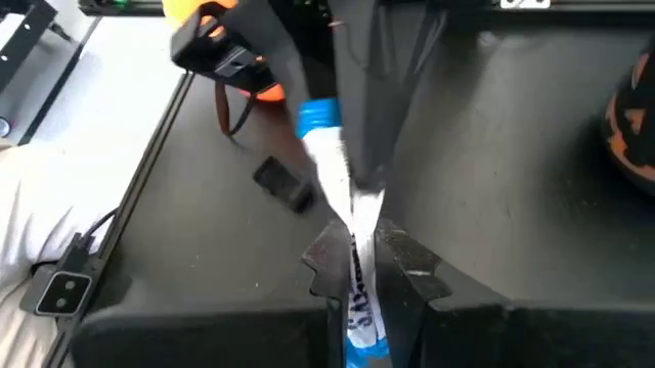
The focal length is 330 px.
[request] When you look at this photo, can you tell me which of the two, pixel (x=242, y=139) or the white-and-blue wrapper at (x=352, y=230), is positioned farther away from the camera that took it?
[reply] Pixel (x=242, y=139) is the farther one.
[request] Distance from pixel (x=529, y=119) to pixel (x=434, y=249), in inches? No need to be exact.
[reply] It's about 7 in.
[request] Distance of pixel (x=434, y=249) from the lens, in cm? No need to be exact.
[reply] It's 31 cm away.
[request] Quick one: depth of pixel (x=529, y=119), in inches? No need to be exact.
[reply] The depth is 13 in.
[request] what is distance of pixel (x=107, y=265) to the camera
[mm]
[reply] Roughly 388 mm.
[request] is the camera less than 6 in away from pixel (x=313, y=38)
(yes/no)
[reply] yes
